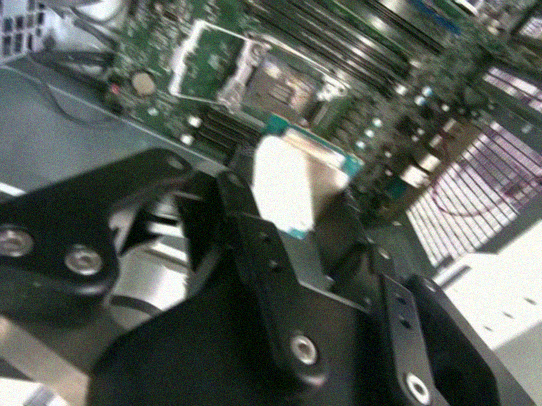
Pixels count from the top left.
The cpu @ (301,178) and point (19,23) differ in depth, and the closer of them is the cpu @ (301,178).
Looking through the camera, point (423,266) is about 28.6 centimetres away.
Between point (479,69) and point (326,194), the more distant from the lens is point (479,69).
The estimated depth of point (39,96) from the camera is 28.5 centimetres.
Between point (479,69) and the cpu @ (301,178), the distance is 24.5 centimetres.
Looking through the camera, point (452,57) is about 28.6 centimetres away.
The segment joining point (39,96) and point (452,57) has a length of 35.6 centimetres.
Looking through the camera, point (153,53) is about 29.0 centimetres away.
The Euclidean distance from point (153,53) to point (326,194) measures 22.5 centimetres.
